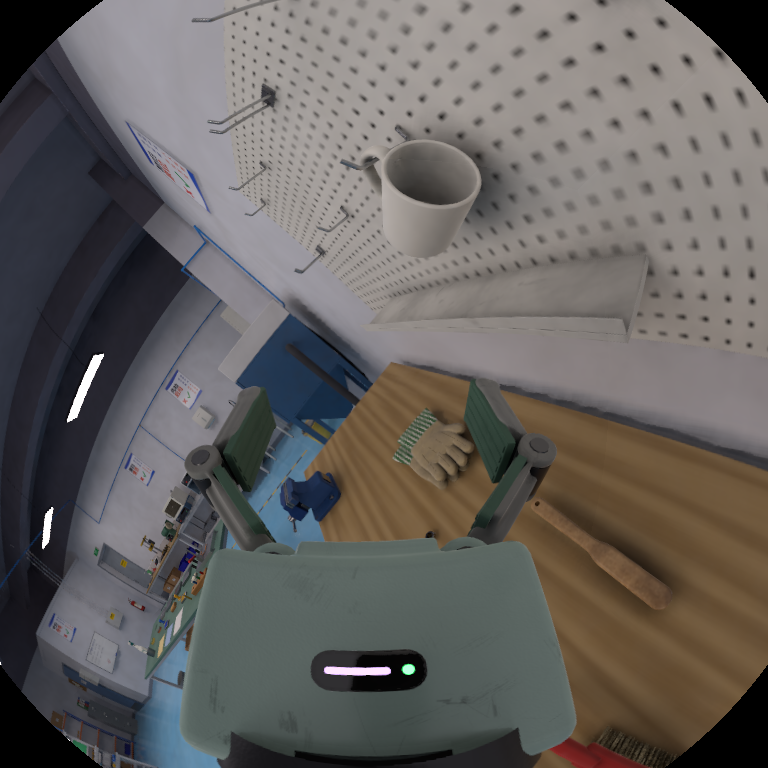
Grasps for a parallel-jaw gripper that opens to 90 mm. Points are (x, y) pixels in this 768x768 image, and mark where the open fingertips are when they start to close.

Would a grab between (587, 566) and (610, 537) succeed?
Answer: Yes

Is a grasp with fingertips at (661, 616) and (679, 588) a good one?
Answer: No

